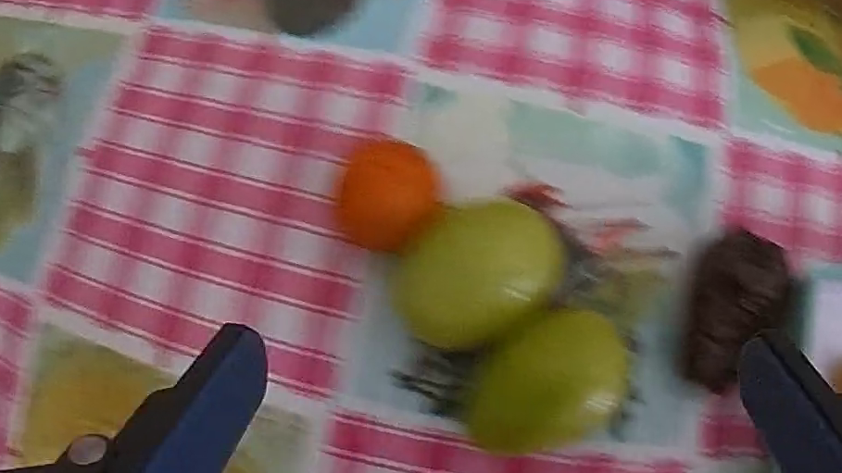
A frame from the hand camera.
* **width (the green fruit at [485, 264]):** 5.0 cm
